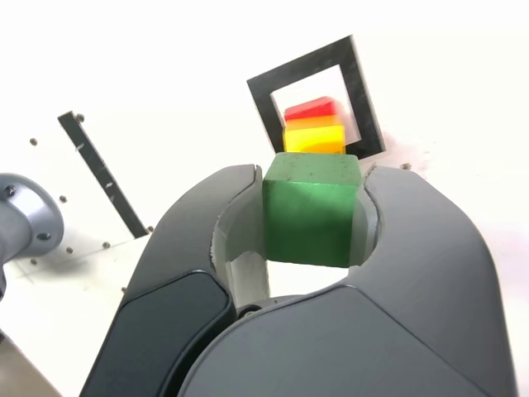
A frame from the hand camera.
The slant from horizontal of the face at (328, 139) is 12°.
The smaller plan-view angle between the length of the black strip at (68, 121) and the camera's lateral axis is 67°.
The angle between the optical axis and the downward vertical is 25°.
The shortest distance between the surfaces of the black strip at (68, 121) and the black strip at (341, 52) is 7 in.
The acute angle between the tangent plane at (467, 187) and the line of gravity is 90°.
